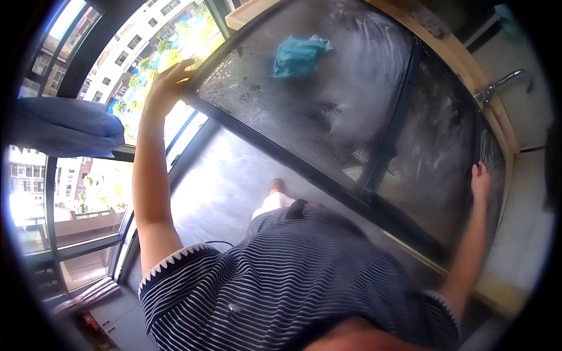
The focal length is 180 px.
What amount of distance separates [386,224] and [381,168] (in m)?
0.10

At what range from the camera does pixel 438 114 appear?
0.32 m

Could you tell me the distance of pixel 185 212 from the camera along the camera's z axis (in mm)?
1303

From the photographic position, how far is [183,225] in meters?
1.27

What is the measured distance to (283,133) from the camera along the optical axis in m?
0.27

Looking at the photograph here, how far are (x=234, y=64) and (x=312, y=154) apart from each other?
8.60 inches

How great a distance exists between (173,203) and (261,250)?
1.42 metres

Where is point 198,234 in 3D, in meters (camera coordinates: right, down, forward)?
(-0.664, 0.502, 1.222)

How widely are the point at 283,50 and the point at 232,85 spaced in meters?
0.11

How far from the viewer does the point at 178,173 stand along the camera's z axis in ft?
4.04

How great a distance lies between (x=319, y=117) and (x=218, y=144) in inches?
42.33

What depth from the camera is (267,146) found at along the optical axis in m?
0.27

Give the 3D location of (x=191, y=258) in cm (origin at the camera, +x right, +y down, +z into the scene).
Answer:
(-10.8, 10.3, 17.1)

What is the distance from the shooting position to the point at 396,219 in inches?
10.17

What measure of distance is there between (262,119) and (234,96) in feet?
0.22

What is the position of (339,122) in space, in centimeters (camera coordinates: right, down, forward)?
(9.4, -8.0, 28.9)

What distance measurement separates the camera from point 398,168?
0.28 meters

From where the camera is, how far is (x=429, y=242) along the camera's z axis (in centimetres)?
24.5
